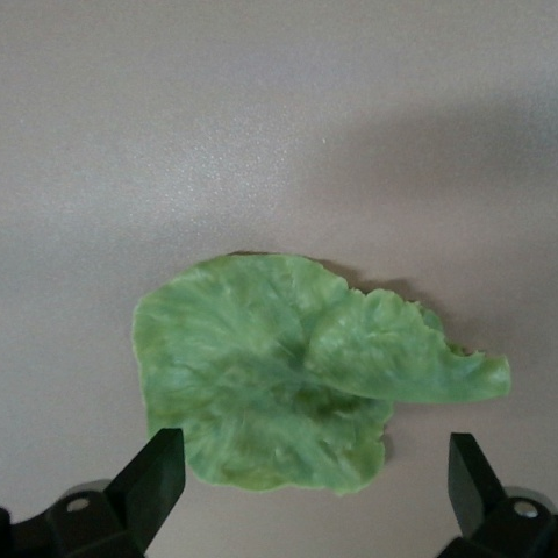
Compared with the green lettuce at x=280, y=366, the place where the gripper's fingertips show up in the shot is lower.
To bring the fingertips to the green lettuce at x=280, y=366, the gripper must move 1 in to the left, 1 in up and 1 in forward.
